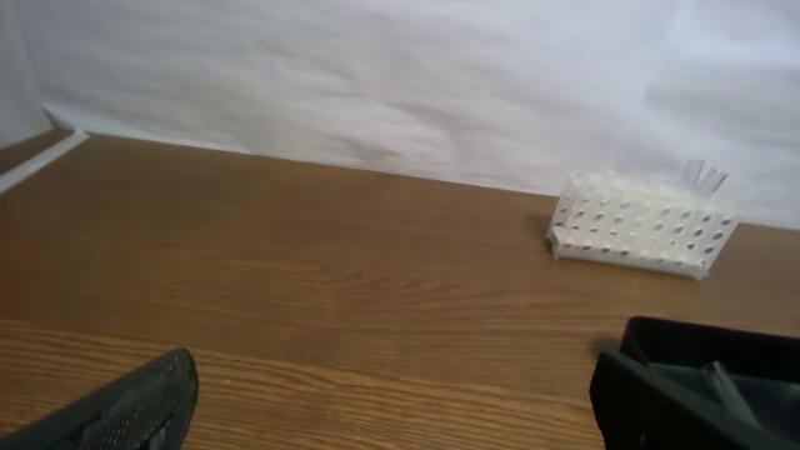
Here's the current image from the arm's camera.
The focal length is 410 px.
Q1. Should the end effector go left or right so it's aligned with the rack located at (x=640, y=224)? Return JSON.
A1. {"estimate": "right"}

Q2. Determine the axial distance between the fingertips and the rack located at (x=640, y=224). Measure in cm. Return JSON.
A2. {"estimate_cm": 35}

